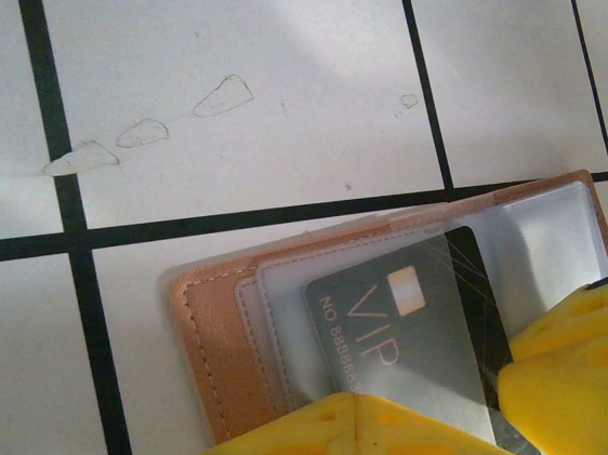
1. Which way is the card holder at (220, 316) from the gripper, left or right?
Left, as far as I can tell.
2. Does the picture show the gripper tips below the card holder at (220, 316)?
Yes.
